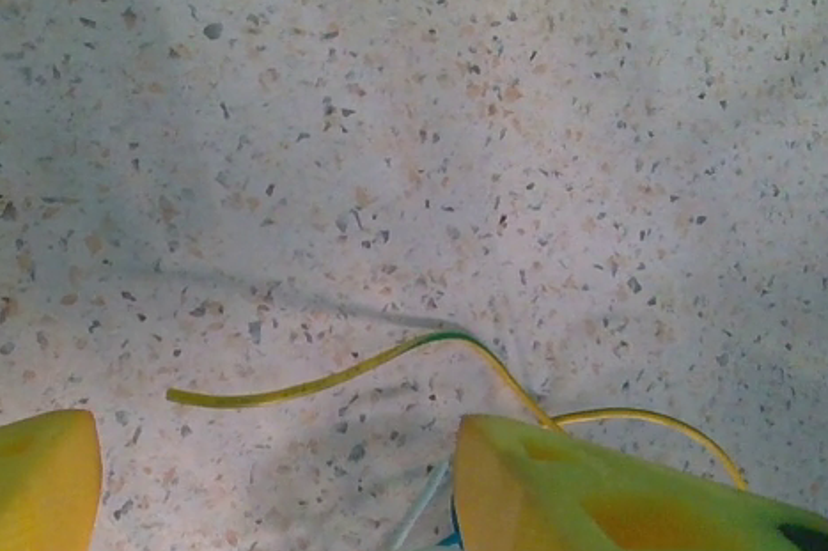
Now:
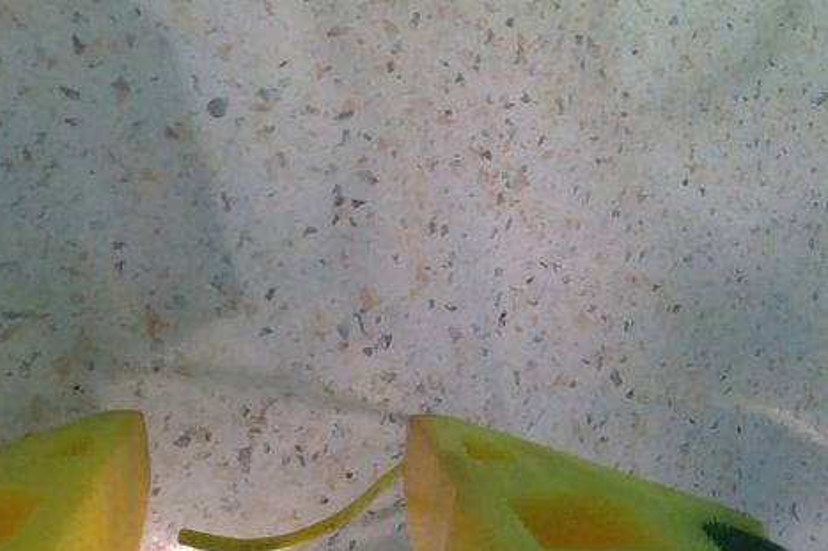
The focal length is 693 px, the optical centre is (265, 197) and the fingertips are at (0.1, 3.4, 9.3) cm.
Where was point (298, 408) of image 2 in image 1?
[302, 291]
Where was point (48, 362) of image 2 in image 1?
[81, 238]
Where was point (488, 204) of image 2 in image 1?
[480, 114]
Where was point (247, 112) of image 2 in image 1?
[239, 34]
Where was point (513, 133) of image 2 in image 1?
[501, 49]
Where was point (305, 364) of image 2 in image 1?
[306, 252]
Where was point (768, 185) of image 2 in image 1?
[806, 98]
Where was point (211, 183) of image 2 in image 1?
[211, 94]
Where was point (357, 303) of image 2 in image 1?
[353, 201]
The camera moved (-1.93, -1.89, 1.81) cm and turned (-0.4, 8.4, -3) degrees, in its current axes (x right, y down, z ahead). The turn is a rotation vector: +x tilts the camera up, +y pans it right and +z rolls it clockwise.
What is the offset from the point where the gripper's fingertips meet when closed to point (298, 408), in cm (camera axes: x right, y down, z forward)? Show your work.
In image 1: (302, 291)
Lens distortion: small
With the camera's turn undone = (302, 291) rotated by (0.4, -8.4, 3) degrees = (195, 286)
Disparity in y = 286 - 408 = -122 px
Pixels from centre = 286 - 197 = 89 px
Depth = (focal length * move down - pixels from centre * move ahead) / disparity = (693 * (-1.89) - 89 * 1.81) / (-122) = (-1309.77 - 161.09) / (-122) = -1470.86 / (-122) = 12.1 cm
Right of the camera = (x - centre x) * depth / focal length = (298 - 265) * 12.1 / 693 = 0.6 cm
Down from the camera = (y - centre y) * depth / focal length = (408 - 197) * 12.1 / 693 = 3.7 cm
From the fingertips = (right, down, depth) - fingertips = (0.6, 3.7, 12.1) - (0.1, 3.4, 9.3) = (0.5, 0.3, 2.8) cm
Between the fingers? no
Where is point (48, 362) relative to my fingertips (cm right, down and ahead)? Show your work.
In image 1: (81, 238)
Lens distortion: small
With the camera's turn undone = (81, 238) rotated by (0.4, -8.4, 3) degrees = (-35, 222)
Disparity in y = 222 - 362 = -140 px
Pixels from centre = 222 - 197 = 25 px
Depth = (focal length * move down - pixels from centre * move ahead) / disparity = (693 * (-1.89) - 25 * 1.81) / (-140) = (-1309.77 - 45.25) / (-140) = -1355.02 / (-140) = 9.7 cm
Right of the camera = (x - centre x) * depth / focal length = (48 - 265) * 9.7 / 693 = -3.0 cm
Down from the camera = (y - centre y) * depth / focal length = (362 - 197) * 9.7 / 693 = 2.3 cm
From the fingertips = (right, down, depth) - fingertips = (-3.0, 2.3, 9.7) - (0.1, 3.4, 9.3) = (-3.1, -1.1, 0.4) cm
Between the fingers? maybe
